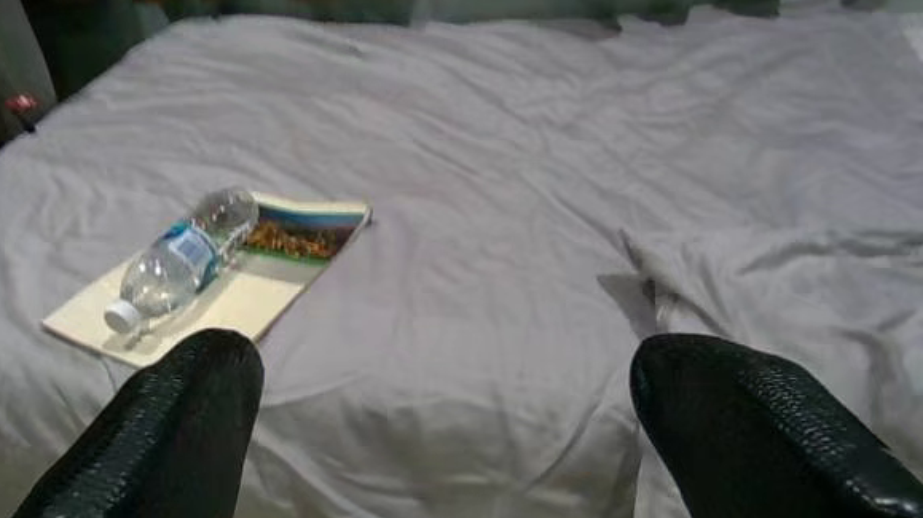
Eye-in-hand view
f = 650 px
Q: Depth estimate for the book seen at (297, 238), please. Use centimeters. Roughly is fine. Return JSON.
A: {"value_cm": 66}
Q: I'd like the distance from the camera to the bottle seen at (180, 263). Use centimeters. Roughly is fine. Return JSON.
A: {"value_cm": 57}
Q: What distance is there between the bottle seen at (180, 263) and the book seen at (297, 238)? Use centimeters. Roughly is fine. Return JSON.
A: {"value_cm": 13}
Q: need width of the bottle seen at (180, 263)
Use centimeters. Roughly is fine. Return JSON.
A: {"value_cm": 6}
